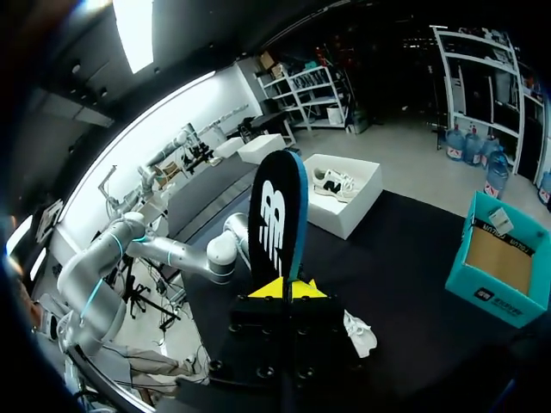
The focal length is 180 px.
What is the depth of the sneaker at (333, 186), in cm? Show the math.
Actual size ≈ 11.0 cm
Edges: (331, 195), (338, 172)
Size in the image = sqrt((338 - 331)^2 + (195 - 172)^2) = 24 px
Depth = focal length * actual size / size in the image = 180 * 11.0 / 24 = 82.5 cm
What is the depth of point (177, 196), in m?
1.978
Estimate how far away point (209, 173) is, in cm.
201.0
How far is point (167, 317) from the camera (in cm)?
157.4
